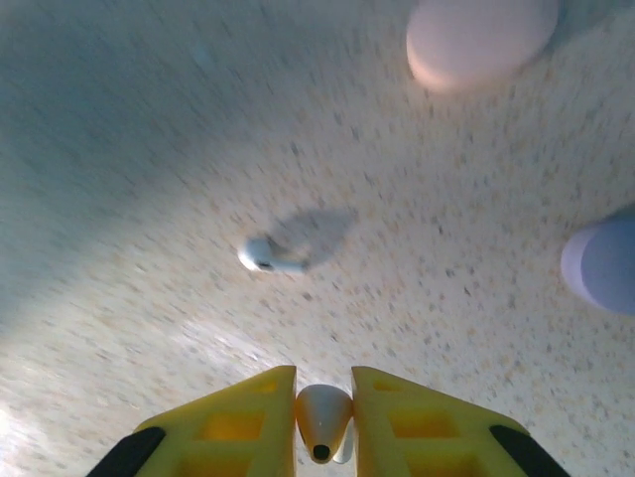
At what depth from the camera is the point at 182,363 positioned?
212mm

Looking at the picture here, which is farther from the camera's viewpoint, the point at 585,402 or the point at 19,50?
the point at 19,50

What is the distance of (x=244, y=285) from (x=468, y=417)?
0.15 m

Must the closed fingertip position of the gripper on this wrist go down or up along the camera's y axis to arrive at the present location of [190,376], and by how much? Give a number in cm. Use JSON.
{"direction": "down", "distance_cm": 3.8}

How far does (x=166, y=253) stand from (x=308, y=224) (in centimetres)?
8.0

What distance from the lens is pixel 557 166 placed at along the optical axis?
0.18 meters

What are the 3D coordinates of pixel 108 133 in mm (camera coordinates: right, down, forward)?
(-117, -61, 215)

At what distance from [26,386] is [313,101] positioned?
235mm

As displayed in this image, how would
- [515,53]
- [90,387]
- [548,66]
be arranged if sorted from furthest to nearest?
[90,387] > [548,66] > [515,53]

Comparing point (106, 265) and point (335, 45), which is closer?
point (335, 45)

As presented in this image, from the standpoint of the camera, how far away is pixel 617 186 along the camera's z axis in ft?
0.57

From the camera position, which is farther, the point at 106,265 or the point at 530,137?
the point at 106,265

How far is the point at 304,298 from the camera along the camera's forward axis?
0.654 feet

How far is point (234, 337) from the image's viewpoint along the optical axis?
20.6 cm

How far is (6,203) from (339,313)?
0.21m

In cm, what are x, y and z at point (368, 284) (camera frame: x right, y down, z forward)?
(2.5, 2.1, 19.4)

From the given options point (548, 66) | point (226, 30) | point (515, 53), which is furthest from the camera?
point (226, 30)

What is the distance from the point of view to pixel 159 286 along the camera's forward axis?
0.21m

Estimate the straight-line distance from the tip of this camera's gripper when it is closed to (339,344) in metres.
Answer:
0.11

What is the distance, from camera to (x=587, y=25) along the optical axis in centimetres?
17.3

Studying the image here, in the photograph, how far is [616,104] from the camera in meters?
0.17

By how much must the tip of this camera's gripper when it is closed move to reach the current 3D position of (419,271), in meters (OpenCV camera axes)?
(0.047, -0.020, 0.097)

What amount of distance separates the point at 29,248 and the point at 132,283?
0.229ft

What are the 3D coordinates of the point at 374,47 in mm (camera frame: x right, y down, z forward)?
(27, -96, 189)

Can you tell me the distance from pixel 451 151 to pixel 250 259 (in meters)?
0.11

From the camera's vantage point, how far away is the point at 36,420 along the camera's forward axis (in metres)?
0.23

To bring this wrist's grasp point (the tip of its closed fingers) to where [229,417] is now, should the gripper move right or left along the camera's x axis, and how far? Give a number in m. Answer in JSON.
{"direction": "left", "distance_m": 0.018}
